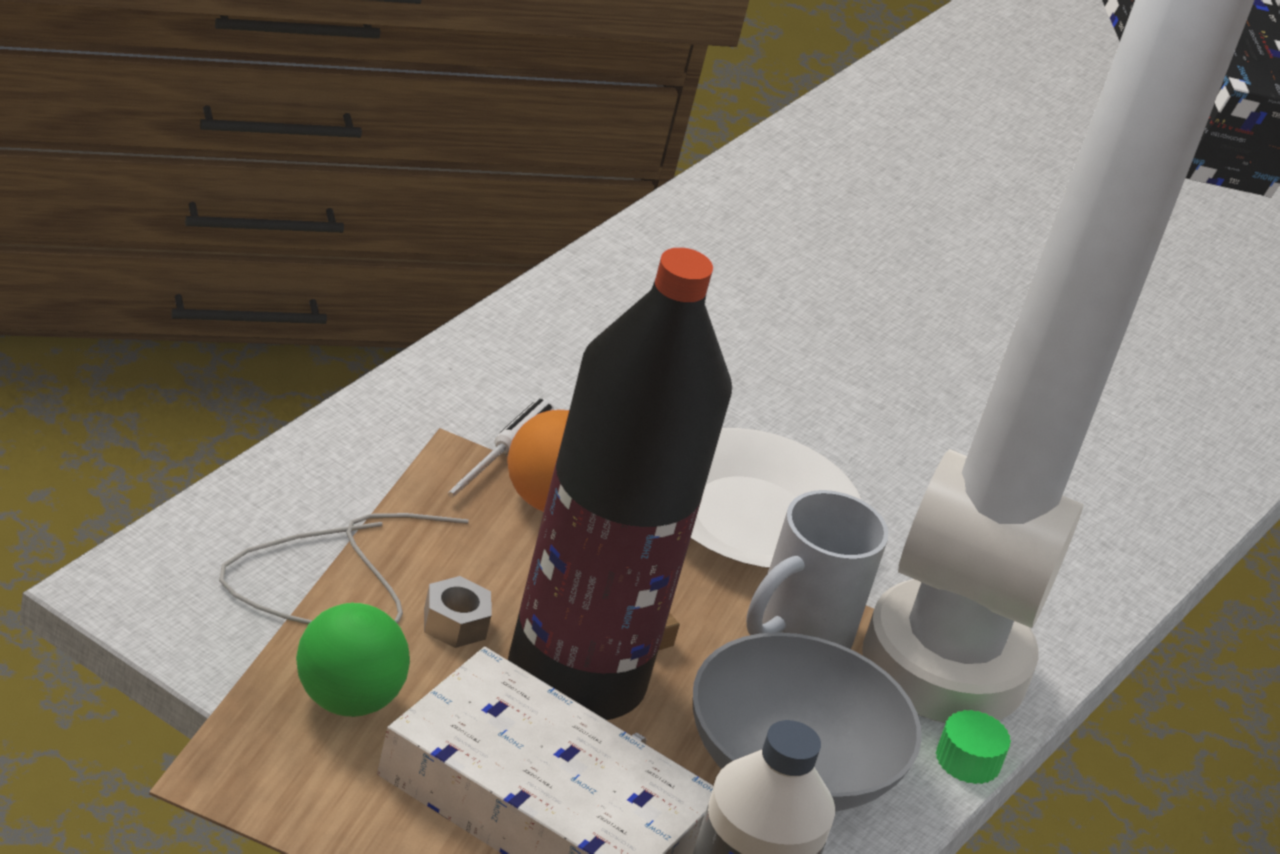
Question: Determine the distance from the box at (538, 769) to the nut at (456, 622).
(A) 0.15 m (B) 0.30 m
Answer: (A) 0.15 m

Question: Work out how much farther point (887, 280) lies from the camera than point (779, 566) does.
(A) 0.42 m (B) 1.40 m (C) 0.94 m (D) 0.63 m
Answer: (A) 0.42 m

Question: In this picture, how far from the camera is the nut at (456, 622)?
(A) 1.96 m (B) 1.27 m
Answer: (A) 1.96 m

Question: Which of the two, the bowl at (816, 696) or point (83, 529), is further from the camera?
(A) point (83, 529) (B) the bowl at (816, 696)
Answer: (A) point (83, 529)

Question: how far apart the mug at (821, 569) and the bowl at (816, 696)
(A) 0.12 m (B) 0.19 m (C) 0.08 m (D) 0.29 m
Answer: (C) 0.08 m

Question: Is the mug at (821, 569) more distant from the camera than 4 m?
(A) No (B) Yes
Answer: (A) No

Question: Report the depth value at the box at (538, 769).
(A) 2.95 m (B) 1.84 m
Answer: (B) 1.84 m

